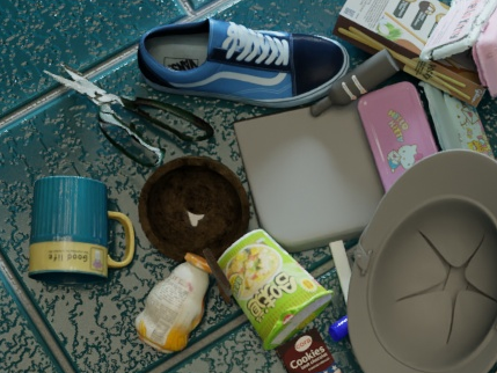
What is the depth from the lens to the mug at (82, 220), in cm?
117.1
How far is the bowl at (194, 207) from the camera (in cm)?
118.7
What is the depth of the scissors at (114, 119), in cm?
120.4
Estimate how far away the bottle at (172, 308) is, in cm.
116.6
